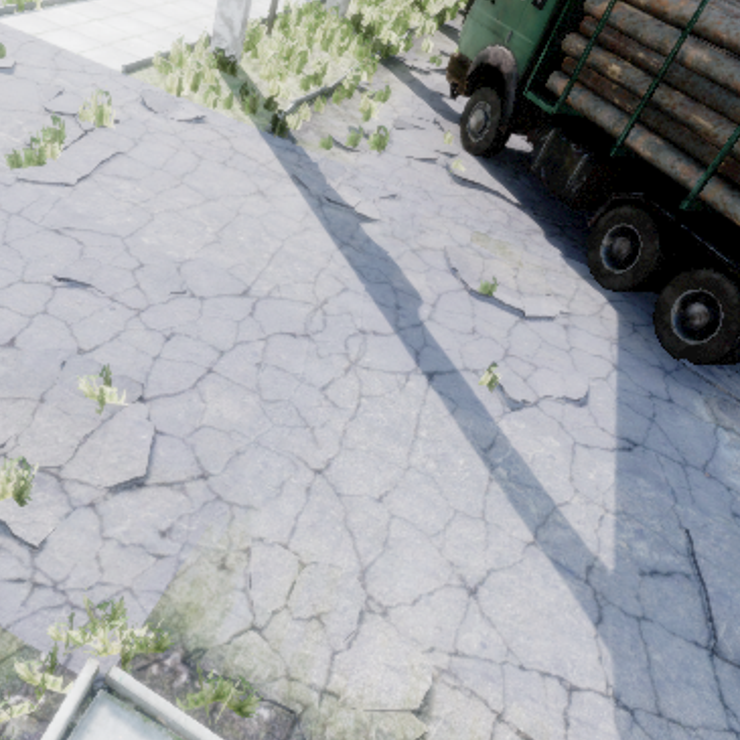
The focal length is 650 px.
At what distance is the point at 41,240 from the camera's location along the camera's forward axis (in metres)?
7.01

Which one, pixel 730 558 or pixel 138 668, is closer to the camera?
pixel 138 668

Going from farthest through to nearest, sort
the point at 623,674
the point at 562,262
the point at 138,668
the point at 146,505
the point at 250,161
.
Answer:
the point at 562,262 > the point at 250,161 > the point at 623,674 > the point at 146,505 > the point at 138,668

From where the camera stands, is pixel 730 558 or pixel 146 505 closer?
pixel 146 505

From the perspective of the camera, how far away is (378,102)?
42.6ft

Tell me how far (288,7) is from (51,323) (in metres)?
14.6

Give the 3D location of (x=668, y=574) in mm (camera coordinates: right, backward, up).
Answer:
(2645, -6476, -1861)

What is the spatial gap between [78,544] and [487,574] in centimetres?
336

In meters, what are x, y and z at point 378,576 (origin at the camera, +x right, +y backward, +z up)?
(0.02, -5.33, -1.66)

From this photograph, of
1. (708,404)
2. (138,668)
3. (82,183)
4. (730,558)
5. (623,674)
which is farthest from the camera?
(708,404)

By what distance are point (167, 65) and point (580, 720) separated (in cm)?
1187

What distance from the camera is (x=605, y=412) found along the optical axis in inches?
318

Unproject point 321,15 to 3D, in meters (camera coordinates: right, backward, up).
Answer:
(-1.45, -17.84, 9.90)

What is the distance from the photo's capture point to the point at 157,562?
4.72m

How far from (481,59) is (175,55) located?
5.82 m

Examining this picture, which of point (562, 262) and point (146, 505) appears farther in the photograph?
point (562, 262)

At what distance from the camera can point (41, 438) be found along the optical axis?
5.10m

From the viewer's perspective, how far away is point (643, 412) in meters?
8.34

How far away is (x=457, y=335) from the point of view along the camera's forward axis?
8.29m

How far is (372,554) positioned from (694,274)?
6.29 meters

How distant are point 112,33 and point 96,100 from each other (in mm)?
4537

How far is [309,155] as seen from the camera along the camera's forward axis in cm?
1097

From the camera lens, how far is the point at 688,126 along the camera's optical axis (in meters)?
9.02
